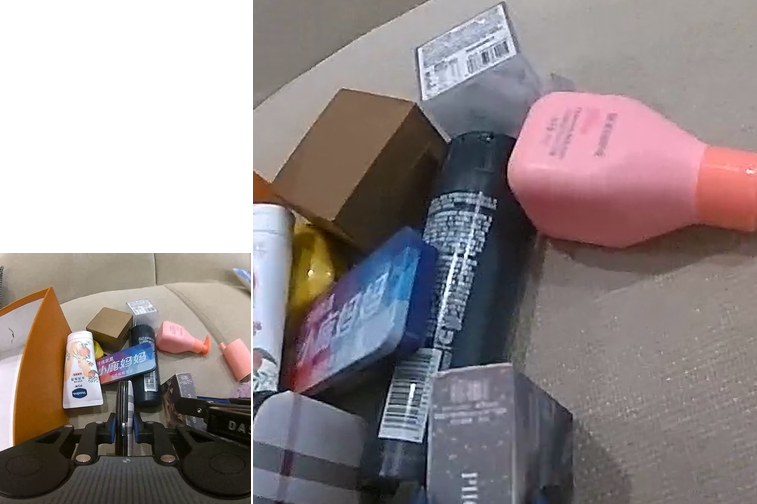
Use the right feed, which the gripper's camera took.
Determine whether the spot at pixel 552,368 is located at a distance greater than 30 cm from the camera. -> no
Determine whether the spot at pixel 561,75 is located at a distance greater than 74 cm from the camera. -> no
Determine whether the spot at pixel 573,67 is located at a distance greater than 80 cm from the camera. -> no
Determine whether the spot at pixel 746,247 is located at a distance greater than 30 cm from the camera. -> no
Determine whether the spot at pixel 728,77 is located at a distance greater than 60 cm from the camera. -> no
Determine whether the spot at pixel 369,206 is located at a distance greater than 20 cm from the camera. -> yes
